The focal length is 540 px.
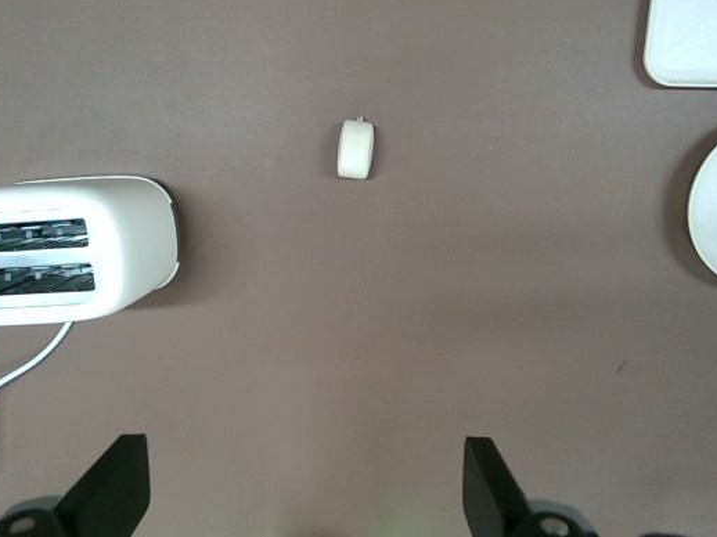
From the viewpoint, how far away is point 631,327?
2.179 feet

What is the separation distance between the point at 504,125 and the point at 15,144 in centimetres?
56.9

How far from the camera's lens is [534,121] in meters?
0.614

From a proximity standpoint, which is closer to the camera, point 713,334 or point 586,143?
point 586,143

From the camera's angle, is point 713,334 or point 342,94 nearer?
point 342,94

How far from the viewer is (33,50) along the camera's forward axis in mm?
591

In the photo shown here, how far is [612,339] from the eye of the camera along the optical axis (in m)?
0.667

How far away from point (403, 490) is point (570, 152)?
470mm

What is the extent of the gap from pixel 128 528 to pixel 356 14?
574 millimetres

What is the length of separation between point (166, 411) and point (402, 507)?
0.332 metres

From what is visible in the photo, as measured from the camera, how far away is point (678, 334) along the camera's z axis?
66.7 cm

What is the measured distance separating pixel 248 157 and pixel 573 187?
37.9cm

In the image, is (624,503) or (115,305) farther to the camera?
(624,503)

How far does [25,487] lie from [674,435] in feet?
2.801

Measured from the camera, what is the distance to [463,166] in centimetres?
62.3

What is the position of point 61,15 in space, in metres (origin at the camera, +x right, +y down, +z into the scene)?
(-0.333, -0.284, 0.584)

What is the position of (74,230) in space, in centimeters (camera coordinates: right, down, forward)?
(-27.1, -3.6, 49.9)

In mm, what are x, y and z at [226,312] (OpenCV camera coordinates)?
(-163, 53, 654)

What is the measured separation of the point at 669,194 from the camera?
2.079ft

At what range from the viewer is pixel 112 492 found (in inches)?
5.00

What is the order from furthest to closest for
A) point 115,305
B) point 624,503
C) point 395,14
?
point 624,503 > point 395,14 > point 115,305

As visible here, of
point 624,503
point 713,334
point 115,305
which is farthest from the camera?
point 624,503

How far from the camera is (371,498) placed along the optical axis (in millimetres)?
707
